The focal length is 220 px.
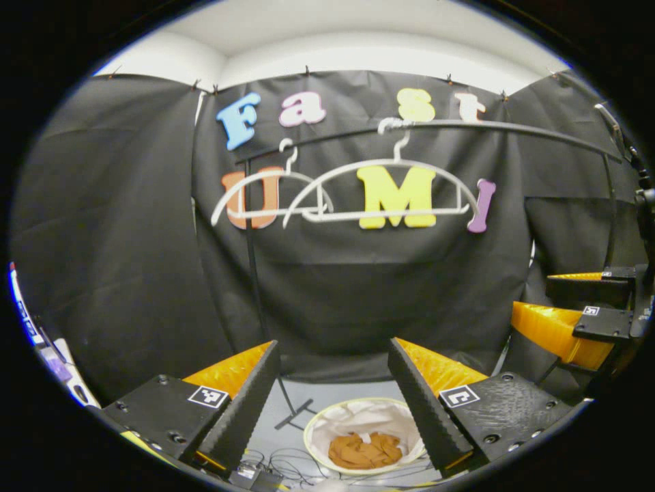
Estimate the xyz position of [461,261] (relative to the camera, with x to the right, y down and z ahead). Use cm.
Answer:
(55.7, 7.1, 79.8)

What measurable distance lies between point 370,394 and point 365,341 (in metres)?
0.366

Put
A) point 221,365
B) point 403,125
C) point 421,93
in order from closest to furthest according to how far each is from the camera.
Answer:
1. point 221,365
2. point 403,125
3. point 421,93

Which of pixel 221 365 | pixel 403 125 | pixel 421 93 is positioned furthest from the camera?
pixel 421 93

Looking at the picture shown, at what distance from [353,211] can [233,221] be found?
508mm

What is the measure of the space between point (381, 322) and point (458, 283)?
15.26 inches

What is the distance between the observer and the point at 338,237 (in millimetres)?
853

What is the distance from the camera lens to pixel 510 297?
74.0 cm

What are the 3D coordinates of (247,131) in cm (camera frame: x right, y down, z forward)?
(-37.7, -59.2, 83.6)

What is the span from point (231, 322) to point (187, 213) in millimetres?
638

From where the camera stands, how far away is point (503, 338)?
2.441 ft

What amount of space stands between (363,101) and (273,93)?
0.436 m

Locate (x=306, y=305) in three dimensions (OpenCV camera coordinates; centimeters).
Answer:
(-9.3, 28.7, 91.9)

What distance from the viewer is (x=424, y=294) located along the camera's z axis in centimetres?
84.4

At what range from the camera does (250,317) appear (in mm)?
975

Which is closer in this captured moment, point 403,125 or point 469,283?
point 403,125

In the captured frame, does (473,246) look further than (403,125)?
Yes

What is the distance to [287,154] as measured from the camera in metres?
0.845

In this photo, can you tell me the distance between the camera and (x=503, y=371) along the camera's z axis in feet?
2.181

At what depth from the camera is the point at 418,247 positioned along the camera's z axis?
2.674 ft

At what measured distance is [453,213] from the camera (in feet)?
2.566

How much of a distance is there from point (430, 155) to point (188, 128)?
1.125 m

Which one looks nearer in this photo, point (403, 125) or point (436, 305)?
point (403, 125)
